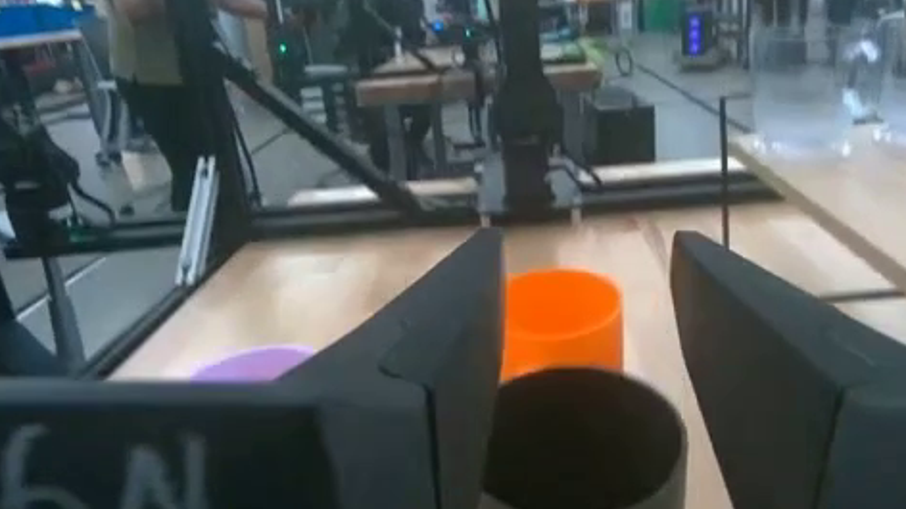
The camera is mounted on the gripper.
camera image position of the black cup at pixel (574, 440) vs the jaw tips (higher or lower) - lower
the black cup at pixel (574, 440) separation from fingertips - 15.9cm
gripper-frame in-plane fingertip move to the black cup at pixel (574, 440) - right 0.7cm / down 12.7cm
